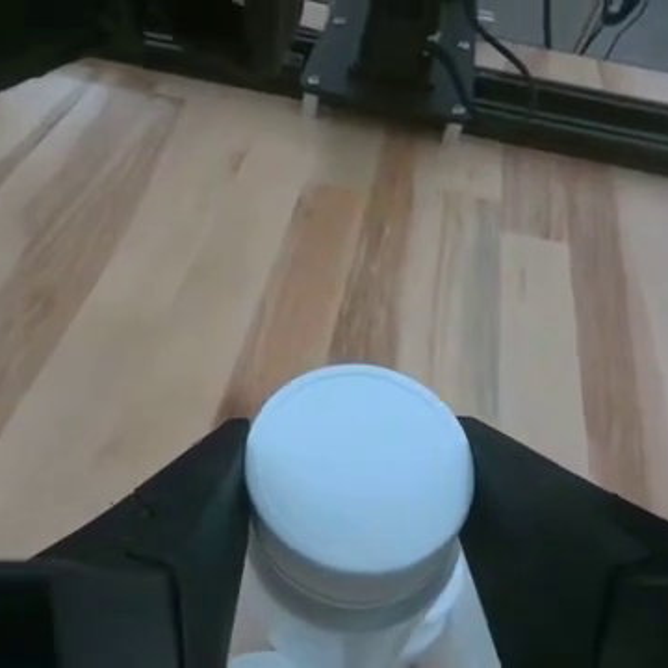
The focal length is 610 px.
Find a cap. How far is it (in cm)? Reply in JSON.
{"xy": [347, 555], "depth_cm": 8.4}
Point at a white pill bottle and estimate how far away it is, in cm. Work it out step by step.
Pixel: (357, 474)
Opposite edges: (255, 516), (464, 516)
Size in the image = 464 − 255 = 209 px
Real size ≈ 3.0 cm
Distance = focal length × real size / size in the image = 610 × 3.0 / 209 = 8.8 cm
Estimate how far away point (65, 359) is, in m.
0.29
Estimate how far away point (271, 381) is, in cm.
29.6
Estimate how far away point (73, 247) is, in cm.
34.2
